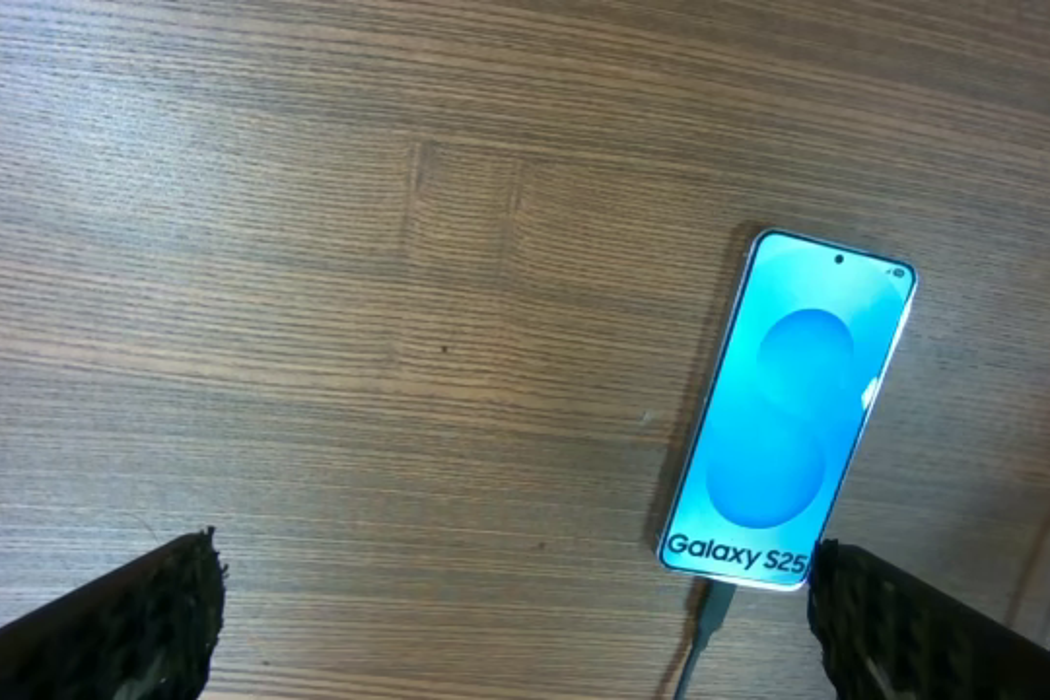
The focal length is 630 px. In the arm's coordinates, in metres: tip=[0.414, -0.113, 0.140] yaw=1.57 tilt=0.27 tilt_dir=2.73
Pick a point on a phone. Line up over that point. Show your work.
Phone: pixel (823, 302)
Where the gripper would land: (482, 358)
Error right in the picture ≈ 0.131 m
Error up in the picture ≈ 0.022 m
Picture right, in the arm's axes = (cos(yaw), sin(yaw)) = (cos(1.57), sin(1.57)) = (0.001, 1.000)
Picture up, in the arm's axes = (-sin(yaw), cos(yaw)) = (-1.000, 0.001)
Move = error right × picture right + error up × picture up = 0.131 × (0.001, 1.000) + 0.022 × (-1.000, 0.001) = (-0.022, 0.131) m
Goal = tip + move = (0.414, -0.113) + (-0.022, 0.131) = (0.392, 0.018) m
Length of the move = √((-0.022)² + 0.131²) = 0.133 m
Lined up before the move (within 0.02 m)? 0.133 ≥ 0.02, so no
